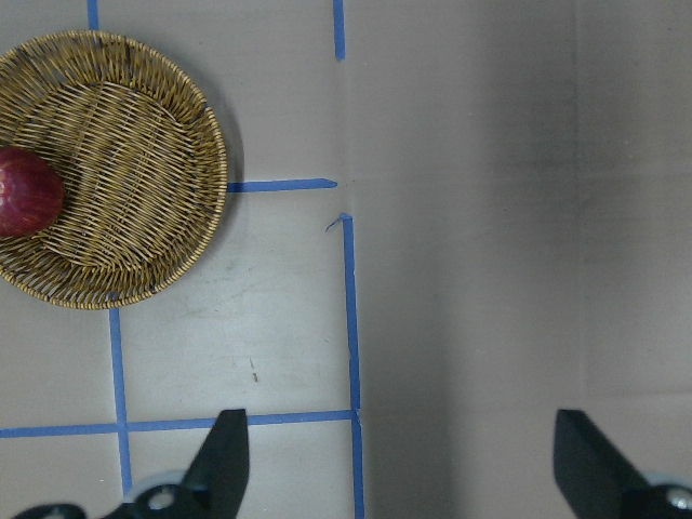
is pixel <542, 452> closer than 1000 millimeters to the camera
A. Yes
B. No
A
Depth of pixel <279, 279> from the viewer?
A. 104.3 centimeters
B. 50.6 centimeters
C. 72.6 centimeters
B
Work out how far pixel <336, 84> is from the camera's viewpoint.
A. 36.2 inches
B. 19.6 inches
B
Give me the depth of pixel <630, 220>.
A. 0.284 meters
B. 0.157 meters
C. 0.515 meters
C
